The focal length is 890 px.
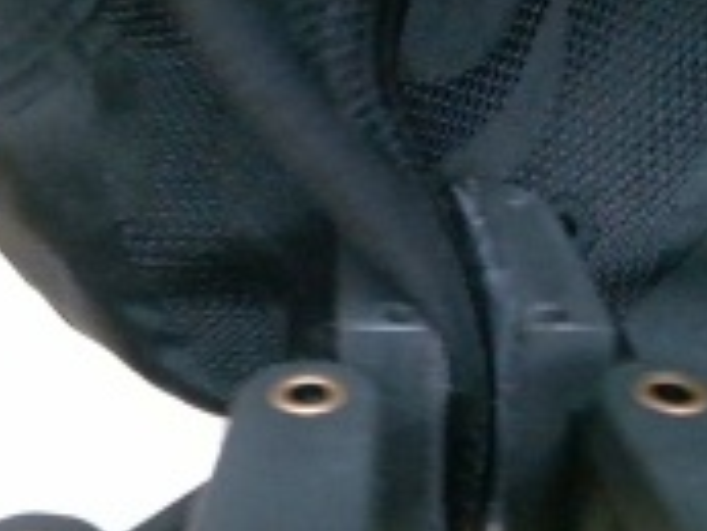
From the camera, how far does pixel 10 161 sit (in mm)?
112

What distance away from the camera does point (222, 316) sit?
12.1 centimetres

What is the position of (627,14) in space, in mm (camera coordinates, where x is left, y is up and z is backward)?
(-34, 31, -109)

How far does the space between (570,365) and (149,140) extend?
0.061 metres

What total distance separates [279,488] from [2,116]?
0.070m

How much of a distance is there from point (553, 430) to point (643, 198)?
45mm

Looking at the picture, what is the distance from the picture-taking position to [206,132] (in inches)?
4.39

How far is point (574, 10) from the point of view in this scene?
0.106 m

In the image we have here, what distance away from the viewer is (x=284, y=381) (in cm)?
7.6

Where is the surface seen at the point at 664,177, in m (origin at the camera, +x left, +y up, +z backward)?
(-0.040, 0.011, -0.115)

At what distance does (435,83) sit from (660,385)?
43mm

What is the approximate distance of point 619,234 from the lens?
0.378 ft

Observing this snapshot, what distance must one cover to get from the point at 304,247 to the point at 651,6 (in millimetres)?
53

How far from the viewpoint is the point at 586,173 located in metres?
0.112

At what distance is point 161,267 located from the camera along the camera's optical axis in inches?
4.57

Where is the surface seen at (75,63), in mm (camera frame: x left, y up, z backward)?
(35, 26, -110)

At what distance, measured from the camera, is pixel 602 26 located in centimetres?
10.9
